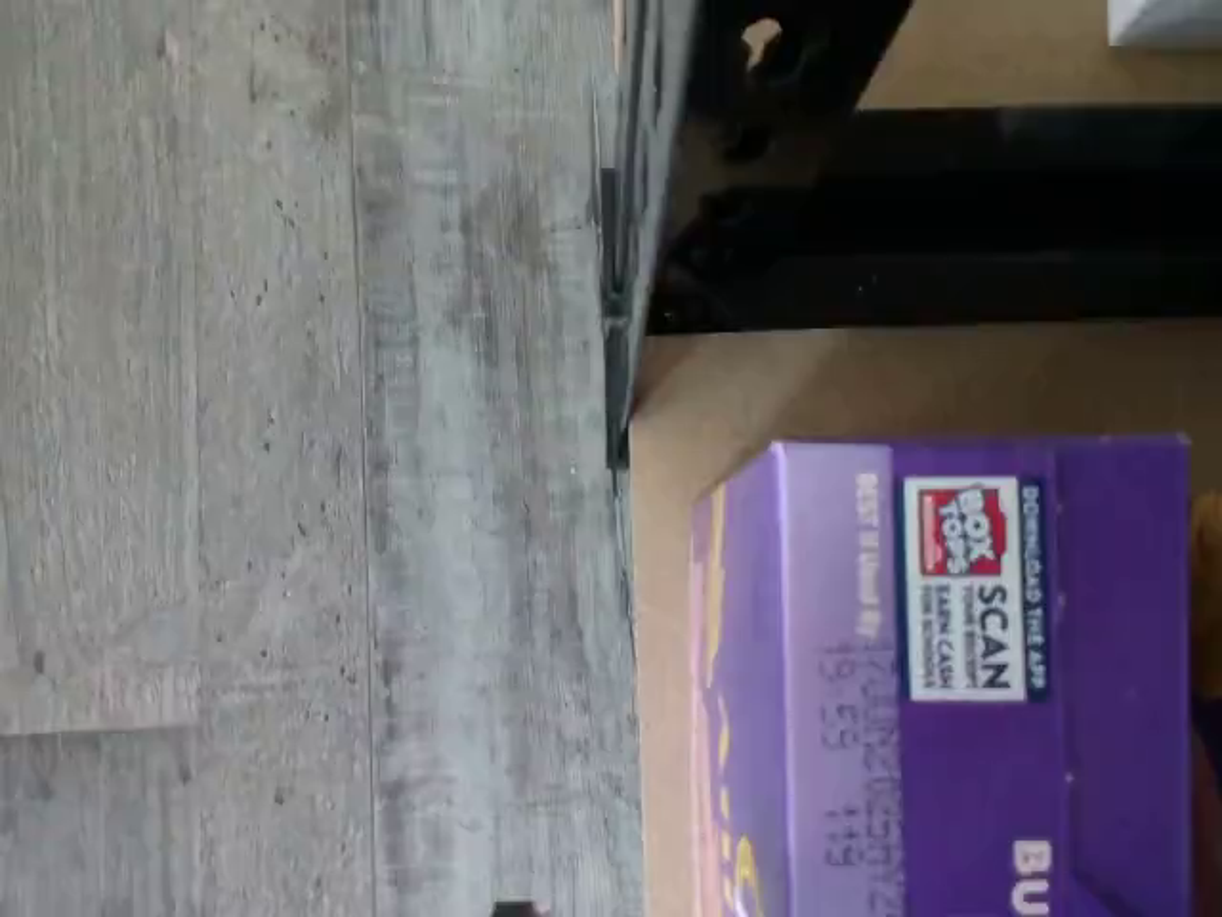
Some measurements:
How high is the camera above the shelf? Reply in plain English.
The lens's height over the shelf is 33 centimeters.
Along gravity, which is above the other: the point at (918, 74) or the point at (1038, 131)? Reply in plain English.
Of the point at (918, 74) and the point at (1038, 131), the point at (1038, 131) is higher.
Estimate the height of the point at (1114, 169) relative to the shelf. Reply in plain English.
Measured up from the shelf, the point at (1114, 169) is at 6 centimeters.
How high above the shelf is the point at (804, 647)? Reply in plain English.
The point at (804, 647) is 20 centimeters above the shelf.
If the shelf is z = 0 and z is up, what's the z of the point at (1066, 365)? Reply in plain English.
Relative to the shelf, the height of the point at (1066, 365) is 0 centimeters.
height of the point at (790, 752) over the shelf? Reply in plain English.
Relative to the shelf, the height of the point at (790, 752) is 20 centimeters.
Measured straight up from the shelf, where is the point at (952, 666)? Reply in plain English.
Measured up from the shelf, the point at (952, 666) is at 20 centimeters.
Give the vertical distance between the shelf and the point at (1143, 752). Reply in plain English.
Relative to the shelf, the height of the point at (1143, 752) is 20 centimeters.
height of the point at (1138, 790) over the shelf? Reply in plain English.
Measured up from the shelf, the point at (1138, 790) is at 20 centimeters.
